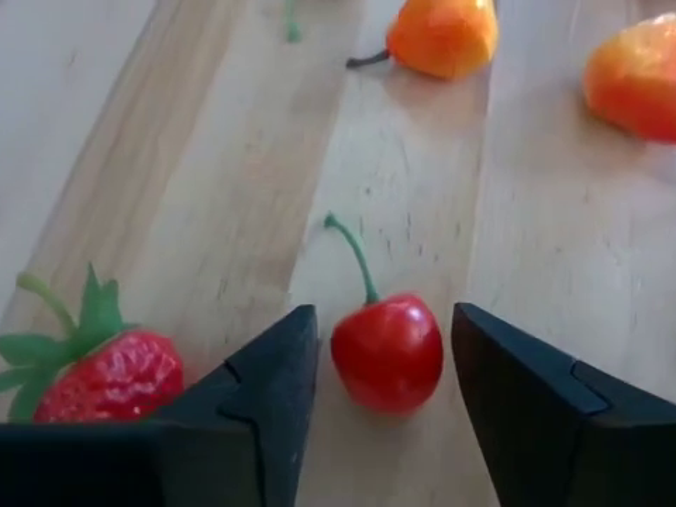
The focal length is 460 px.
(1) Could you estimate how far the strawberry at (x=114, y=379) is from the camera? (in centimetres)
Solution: 8.8 centimetres
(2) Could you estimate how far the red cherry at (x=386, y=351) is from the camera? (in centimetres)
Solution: 9.5 centimetres
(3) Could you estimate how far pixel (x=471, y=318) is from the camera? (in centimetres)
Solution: 9.8 centimetres
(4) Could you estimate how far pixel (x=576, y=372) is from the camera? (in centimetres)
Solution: 7.1 centimetres
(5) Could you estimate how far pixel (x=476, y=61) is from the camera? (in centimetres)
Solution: 13.7 centimetres
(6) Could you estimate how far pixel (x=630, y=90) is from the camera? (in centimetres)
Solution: 12.0 centimetres
